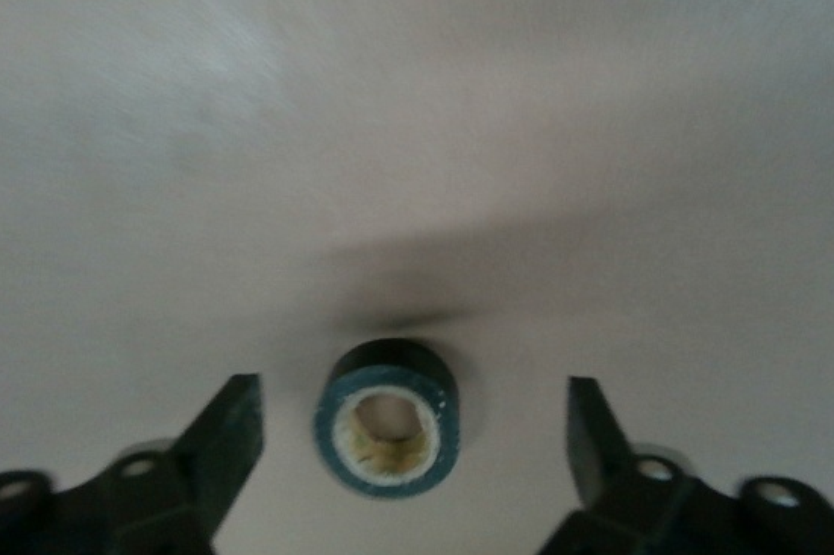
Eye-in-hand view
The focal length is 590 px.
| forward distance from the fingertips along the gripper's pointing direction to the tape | 43 mm |
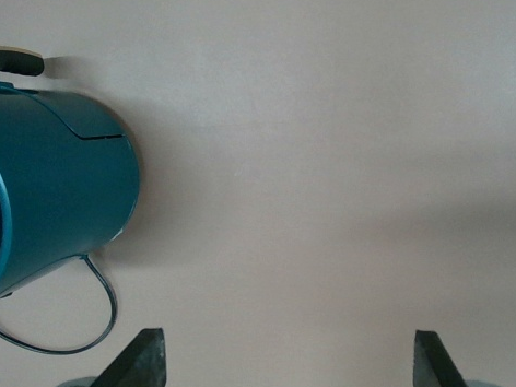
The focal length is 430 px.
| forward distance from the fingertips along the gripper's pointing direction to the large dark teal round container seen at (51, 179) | 254 mm |
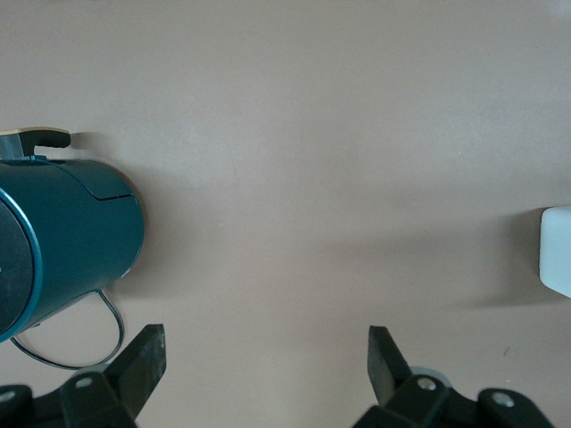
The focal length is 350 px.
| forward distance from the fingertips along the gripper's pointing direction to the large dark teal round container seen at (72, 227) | 264 mm |
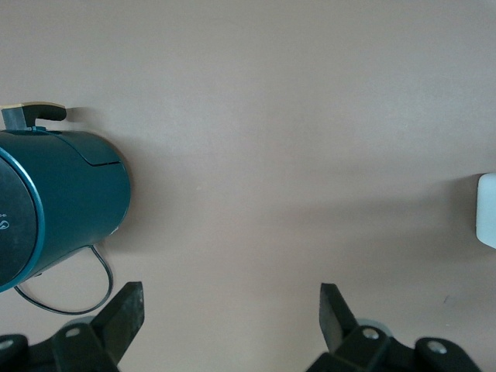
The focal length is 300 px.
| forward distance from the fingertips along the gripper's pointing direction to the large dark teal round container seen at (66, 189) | 253 mm |
